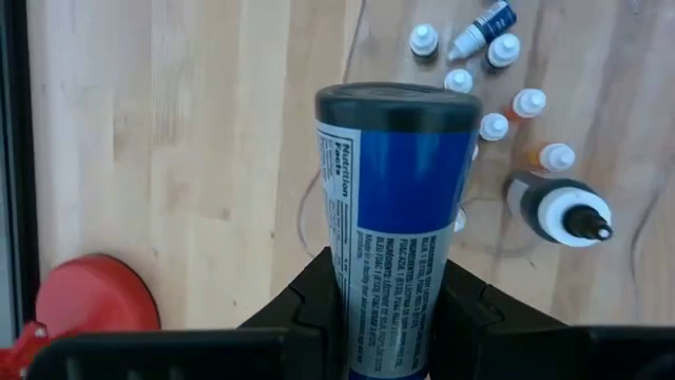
Of the blue-labelled bottle at 396,201 and point 556,211, which one is farther from the camera?
point 556,211
So how far away from us is point 320,227 in this picture, in millimeters?
310 mm
In three-dimensional space, how far apart are point 495,194 and the blue-labelled bottle at 396,201, in millimeters?
231 mm
